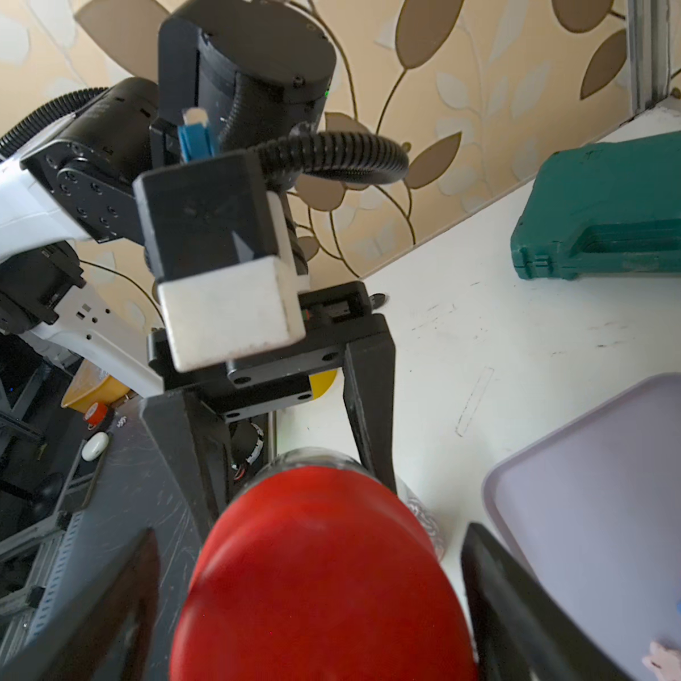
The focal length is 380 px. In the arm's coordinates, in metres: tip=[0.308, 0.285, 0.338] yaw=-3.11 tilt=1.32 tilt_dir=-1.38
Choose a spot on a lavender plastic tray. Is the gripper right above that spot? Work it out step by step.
Lavender plastic tray: at (630, 483)
Going straight down, the gripper lands at: (302, 551)
Gap right in the image ≈ 0.128 m
Gap up in the image ≈ 0.119 m
Image right, in the arm's axes = (cos(yaw), sin(yaw)) = (cos(-3.11), sin(-3.11)) = (-1.000, -0.032)
Image up, in the arm's axes = (-sin(yaw), cos(yaw)) = (0.032, -1.000)
Move = gap right × image right + gap up × image up = 0.128 × (-1.000, -0.032) + 0.119 × (0.032, -1.000) = (-0.124, -0.123) m
New position = tip + move = (0.308, 0.285) + (-0.124, -0.123) = (0.184, 0.162) m
Length of the move = √((-0.124)² + (-0.123)²) = 0.175 m
Lined up (within 0.02 m)? 0.175 ≥ 0.02, so no
